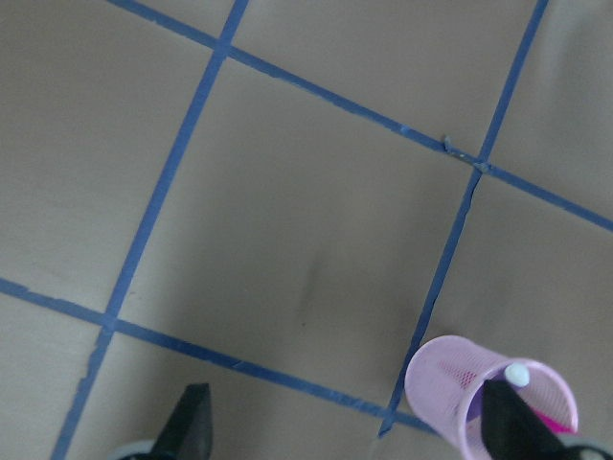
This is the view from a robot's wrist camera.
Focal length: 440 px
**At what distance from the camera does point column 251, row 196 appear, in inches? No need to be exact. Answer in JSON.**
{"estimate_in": 14}

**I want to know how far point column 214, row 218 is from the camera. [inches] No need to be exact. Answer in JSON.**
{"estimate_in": 14}

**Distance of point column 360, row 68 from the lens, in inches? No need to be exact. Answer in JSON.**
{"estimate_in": 15}

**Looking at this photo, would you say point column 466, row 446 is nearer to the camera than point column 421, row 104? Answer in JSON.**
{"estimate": true}

